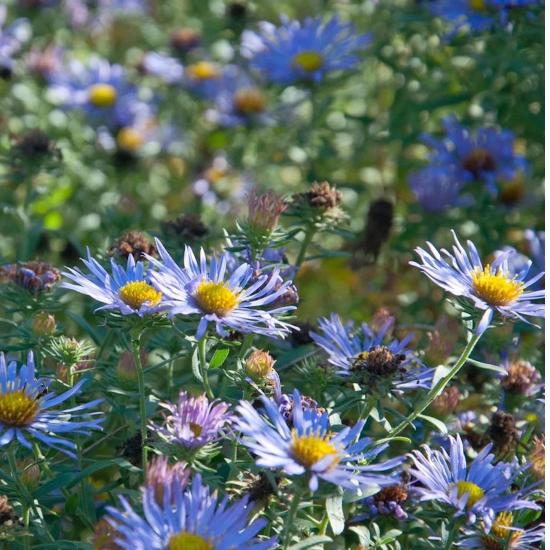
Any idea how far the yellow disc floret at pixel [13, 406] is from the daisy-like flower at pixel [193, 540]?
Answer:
About 62 millimeters.
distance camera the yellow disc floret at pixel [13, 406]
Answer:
About 321 millimeters.
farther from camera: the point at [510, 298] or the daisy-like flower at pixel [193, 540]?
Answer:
The point at [510, 298].
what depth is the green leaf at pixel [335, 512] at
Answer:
About 314 millimeters.
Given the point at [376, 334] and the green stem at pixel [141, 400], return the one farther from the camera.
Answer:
The point at [376, 334].
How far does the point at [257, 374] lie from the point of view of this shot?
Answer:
About 329 millimeters.
